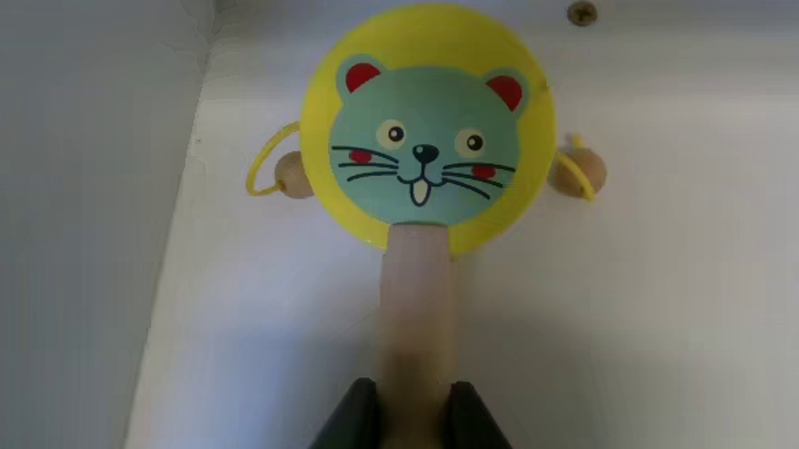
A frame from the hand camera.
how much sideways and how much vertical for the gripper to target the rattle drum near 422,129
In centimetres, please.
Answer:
Right 0.1 cm / up 5.2 cm.
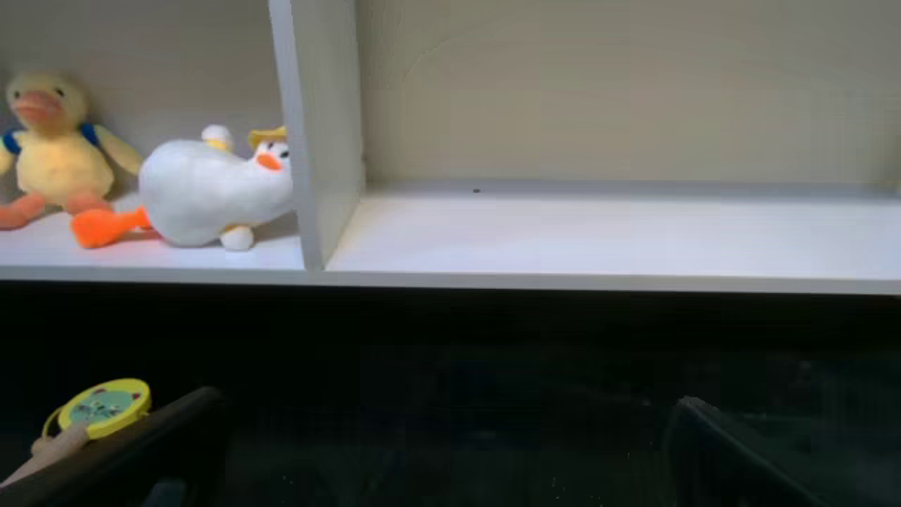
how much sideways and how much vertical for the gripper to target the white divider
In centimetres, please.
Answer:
Left 8.7 cm / up 0.8 cm.
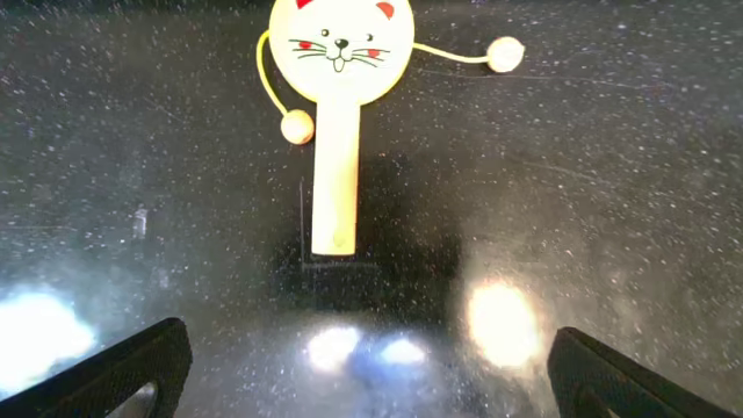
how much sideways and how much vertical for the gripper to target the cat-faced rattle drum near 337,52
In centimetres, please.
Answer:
Left 1.2 cm / up 6.1 cm.
